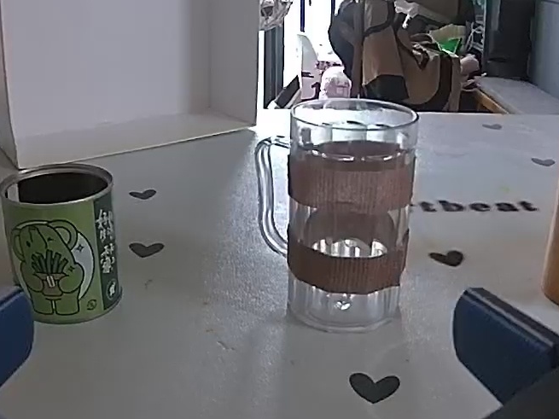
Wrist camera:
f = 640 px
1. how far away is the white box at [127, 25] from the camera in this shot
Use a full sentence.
The depth at the white box at [127, 25] is 76.5 centimetres.
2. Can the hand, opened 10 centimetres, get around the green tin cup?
yes
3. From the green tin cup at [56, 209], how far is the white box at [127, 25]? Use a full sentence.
The estimated distance from the white box at [127, 25] to the green tin cup at [56, 209] is 44.7 centimetres.
